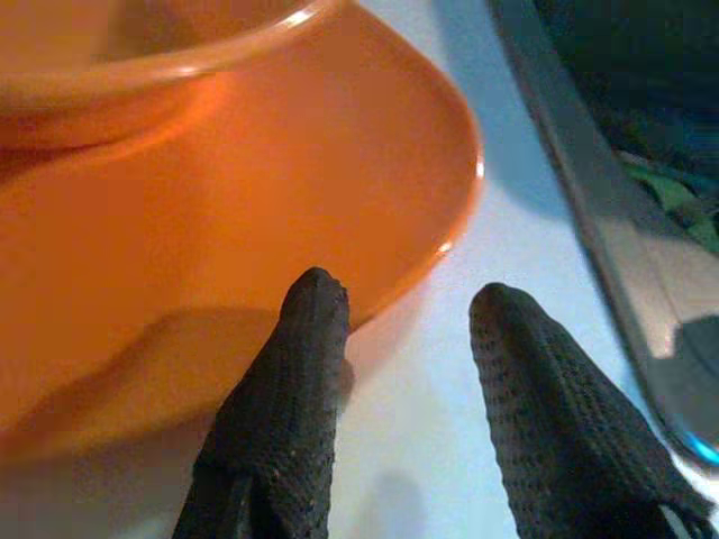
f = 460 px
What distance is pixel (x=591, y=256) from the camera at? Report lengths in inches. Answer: 6.6 inches
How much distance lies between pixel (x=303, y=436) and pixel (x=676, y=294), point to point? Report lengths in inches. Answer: 6.3 inches
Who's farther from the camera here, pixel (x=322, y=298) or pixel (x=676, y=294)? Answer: Pixel (x=676, y=294)
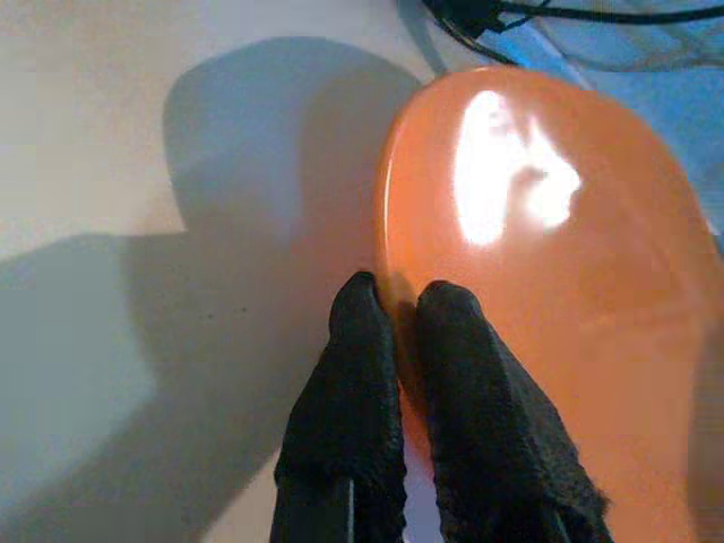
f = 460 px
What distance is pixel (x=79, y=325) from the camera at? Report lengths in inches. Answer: 3.4 inches
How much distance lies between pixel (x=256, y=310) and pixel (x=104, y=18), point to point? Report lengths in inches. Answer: 3.7 inches
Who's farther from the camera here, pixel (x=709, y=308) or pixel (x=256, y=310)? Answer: Pixel (x=709, y=308)
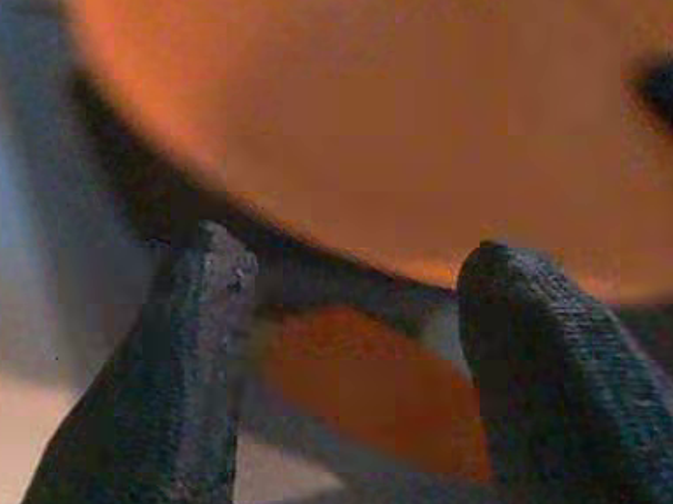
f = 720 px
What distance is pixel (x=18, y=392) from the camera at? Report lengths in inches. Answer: 6.6 inches
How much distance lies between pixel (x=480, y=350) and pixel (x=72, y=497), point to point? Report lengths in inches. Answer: 2.0 inches
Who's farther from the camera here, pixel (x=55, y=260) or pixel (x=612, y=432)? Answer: Pixel (x=55, y=260)
